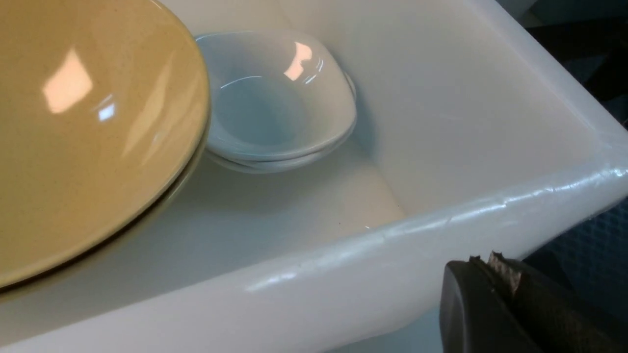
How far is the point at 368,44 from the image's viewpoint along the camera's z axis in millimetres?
340

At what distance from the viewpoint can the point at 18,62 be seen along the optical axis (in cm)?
29.5

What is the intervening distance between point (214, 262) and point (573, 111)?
0.720 feet

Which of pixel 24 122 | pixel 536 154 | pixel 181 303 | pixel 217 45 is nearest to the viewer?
pixel 181 303

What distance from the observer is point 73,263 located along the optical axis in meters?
0.182

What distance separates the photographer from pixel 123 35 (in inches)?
11.56

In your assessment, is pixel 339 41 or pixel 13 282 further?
pixel 339 41

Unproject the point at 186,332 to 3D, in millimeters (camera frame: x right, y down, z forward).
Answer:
(-35, 41, 120)

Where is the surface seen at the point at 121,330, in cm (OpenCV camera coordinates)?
(-5.1, 3.9, 11.8)

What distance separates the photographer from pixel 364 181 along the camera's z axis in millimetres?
352

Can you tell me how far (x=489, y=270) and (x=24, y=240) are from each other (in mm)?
263

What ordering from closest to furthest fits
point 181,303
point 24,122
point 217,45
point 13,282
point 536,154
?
point 181,303 → point 13,282 → point 536,154 → point 24,122 → point 217,45

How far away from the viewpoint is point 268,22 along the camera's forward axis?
1.465 ft

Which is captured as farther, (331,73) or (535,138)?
(331,73)

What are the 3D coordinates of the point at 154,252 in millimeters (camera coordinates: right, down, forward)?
(-104, 45, 285)

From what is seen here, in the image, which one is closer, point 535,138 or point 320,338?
point 320,338

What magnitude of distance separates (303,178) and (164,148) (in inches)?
4.82

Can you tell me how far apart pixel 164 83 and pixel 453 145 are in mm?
183

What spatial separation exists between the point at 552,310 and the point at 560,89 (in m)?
0.171

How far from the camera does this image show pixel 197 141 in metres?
0.228

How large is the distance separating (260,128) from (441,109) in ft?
0.459

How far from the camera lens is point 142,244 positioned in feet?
0.940

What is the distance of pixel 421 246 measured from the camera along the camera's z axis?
15.0 cm
